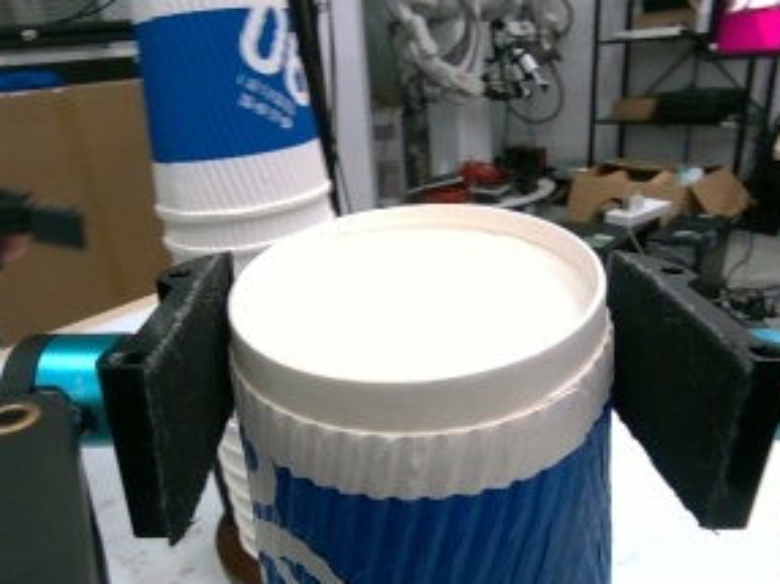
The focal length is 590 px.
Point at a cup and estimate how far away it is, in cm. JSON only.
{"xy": [428, 449], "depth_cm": 7.1}
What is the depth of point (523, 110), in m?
3.59
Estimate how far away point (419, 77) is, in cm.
298.5
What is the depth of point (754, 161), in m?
2.67
